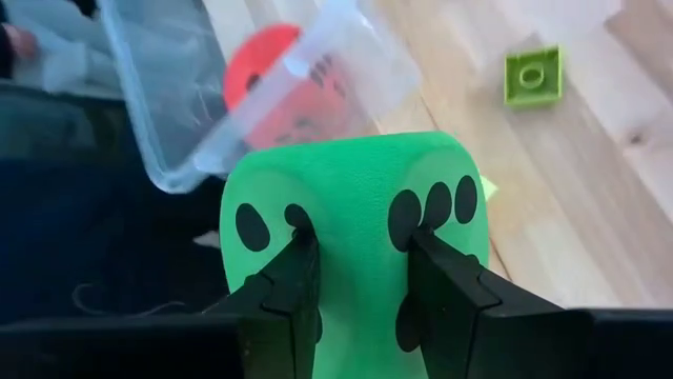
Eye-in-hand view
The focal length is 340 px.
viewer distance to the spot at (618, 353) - 1.4 inches
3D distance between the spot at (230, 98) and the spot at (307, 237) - 9.0 inches
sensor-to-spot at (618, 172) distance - 8.2 inches
